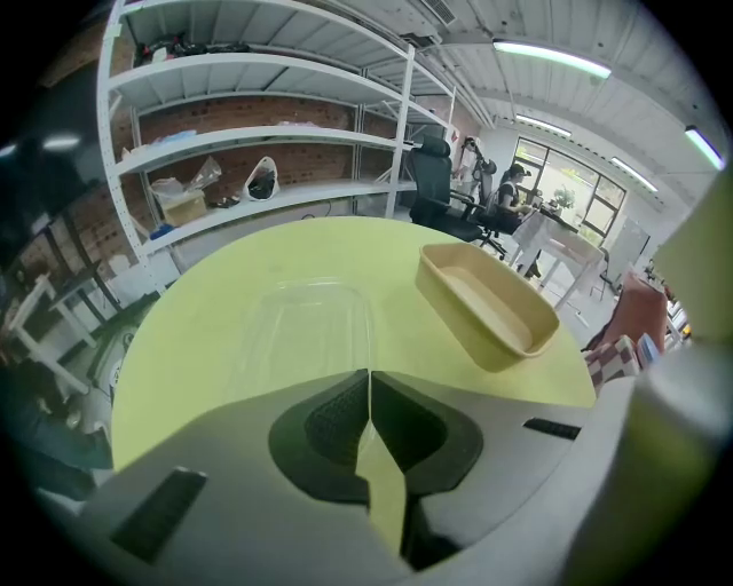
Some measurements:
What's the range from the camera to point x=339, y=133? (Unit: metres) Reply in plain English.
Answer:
From the lens, point x=339, y=133 is about 0.927m away.
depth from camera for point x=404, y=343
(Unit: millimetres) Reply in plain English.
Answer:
Point x=404, y=343 lies at roughly 159mm from the camera.
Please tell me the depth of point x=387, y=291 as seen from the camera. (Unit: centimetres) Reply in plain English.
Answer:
Point x=387, y=291 appears at a camera distance of 21.4cm.
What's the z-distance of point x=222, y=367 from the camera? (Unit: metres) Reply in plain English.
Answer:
The depth of point x=222, y=367 is 0.122m.
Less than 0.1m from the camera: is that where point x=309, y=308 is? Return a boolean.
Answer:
false
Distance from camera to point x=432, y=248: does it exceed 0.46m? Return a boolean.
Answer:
false
